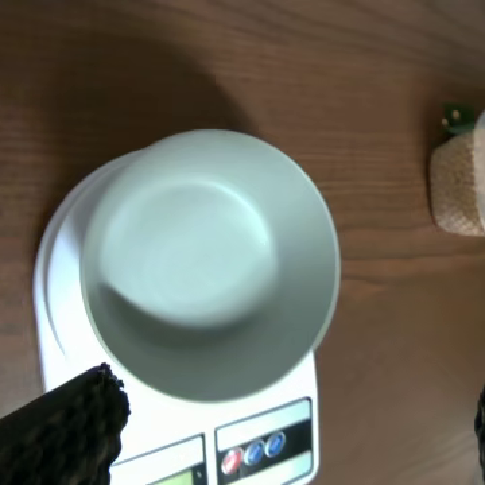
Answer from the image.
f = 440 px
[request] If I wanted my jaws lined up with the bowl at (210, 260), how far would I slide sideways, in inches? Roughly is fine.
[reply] Left 2 in.
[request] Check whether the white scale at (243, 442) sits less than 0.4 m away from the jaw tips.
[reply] Yes.
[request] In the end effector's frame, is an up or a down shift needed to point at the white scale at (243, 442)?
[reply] Down.
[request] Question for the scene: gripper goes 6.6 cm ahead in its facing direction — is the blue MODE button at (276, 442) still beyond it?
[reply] Yes.
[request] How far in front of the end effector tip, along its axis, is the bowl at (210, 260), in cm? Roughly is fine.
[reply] Around 13 cm.
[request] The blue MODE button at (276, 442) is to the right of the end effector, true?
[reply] No.
